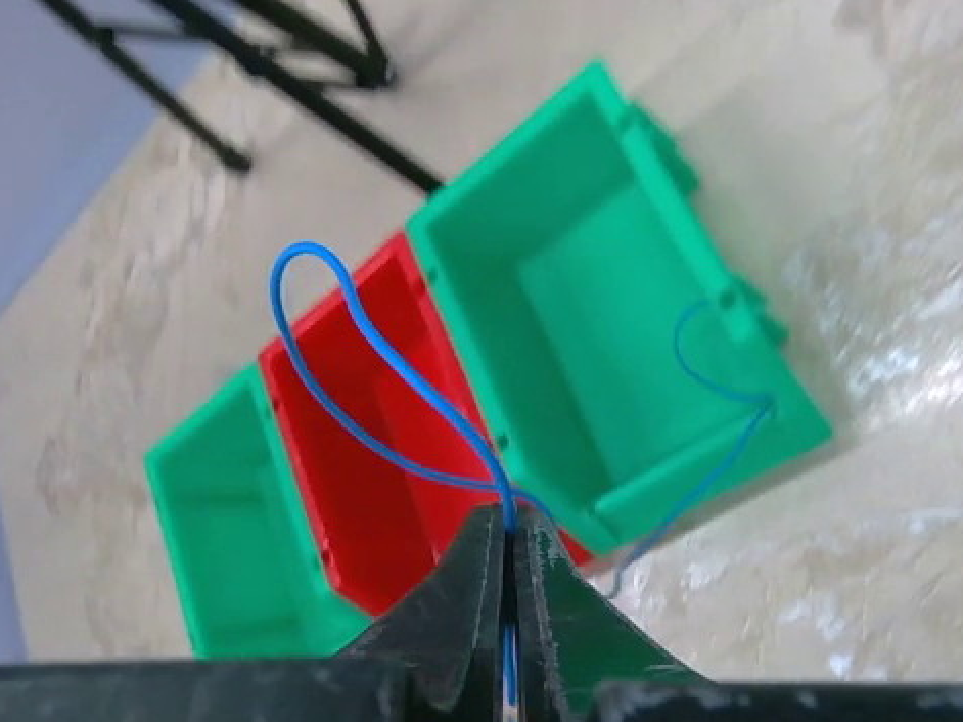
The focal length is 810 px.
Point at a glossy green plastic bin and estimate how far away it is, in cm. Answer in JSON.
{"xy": [565, 254], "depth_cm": 42.6}
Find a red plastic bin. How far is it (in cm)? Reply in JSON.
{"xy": [383, 522], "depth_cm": 44.4}
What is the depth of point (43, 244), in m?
0.750
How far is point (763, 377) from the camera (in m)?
0.304
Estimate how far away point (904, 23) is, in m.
0.341
